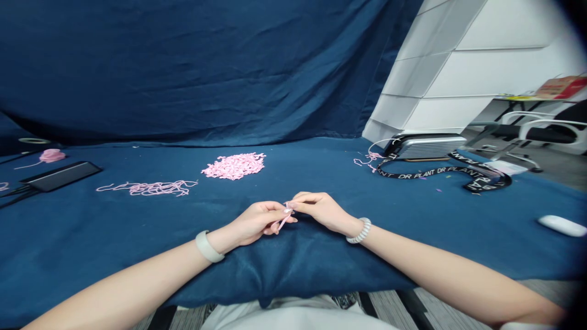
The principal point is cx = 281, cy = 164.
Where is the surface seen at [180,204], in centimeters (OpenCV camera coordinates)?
(-24.5, 13.0, 35.0)

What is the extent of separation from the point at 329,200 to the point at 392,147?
420mm

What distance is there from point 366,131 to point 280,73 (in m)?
0.517

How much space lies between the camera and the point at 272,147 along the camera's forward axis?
65.4 cm

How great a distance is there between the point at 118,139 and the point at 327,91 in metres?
1.013

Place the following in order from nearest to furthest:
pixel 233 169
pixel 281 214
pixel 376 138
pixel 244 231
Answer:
1. pixel 244 231
2. pixel 281 214
3. pixel 233 169
4. pixel 376 138

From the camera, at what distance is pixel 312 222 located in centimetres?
29.8

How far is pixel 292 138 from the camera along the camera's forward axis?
68.5 cm

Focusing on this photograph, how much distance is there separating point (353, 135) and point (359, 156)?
22.6 cm

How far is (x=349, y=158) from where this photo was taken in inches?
21.54

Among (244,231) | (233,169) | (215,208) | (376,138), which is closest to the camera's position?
(244,231)

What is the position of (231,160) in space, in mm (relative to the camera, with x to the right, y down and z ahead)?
(-180, -19, 516)

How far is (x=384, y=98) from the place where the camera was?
1.869 ft

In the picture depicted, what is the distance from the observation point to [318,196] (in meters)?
0.267

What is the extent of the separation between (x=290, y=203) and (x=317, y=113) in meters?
0.555

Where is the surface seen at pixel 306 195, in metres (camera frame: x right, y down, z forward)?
(0.046, 0.077, 0.272)

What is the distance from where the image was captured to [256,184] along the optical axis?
0.423 meters

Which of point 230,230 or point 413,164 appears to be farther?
point 413,164

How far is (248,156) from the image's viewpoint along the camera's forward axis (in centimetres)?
54.3

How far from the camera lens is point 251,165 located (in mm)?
498

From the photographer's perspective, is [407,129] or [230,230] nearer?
[230,230]

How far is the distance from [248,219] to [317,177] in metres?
0.274

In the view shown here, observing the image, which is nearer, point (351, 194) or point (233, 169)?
point (351, 194)
